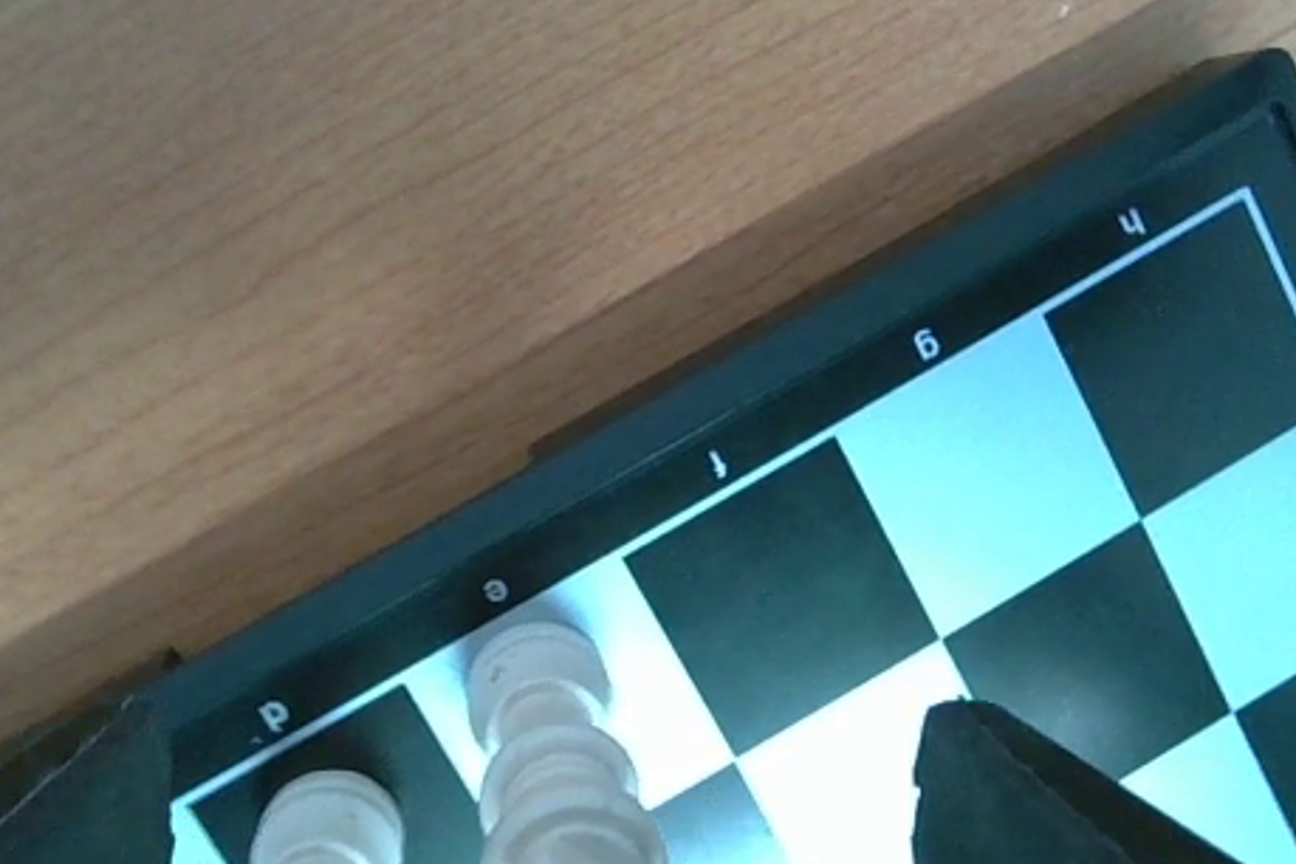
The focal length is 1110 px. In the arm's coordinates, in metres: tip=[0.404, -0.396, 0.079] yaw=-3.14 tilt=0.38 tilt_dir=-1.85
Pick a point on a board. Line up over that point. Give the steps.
Board: pixel (1096, 464)
Going straight down, the gripper lands at: (533, 721)
Offset right in the image ≈ 0.078 m
Offset up in the image ≈ 0.019 m
Image right, in the arm's axes = (cos(yaw), sin(yaw)) = (cos(-3.14), sin(-3.14)) = (-1.000, -0.002)
Image up, in the arm's axes = (-sin(yaw), cos(yaw)) = (0.002, -1.000)
Move = offset right * image right + offset up * image up = 0.078 * (-1.000, -0.002) + 0.019 * (0.002, -1.000) = (-0.078, -0.019) m
Target = tip + move = (0.404, -0.396) + (-0.078, -0.019) = (0.326, -0.415) m
Length of the move = sqrt((-0.078)^2 + (-0.019)^2) = 0.080 m
Lined up before the move (within 0.02 m)? 0.080 >= 0.02, so no
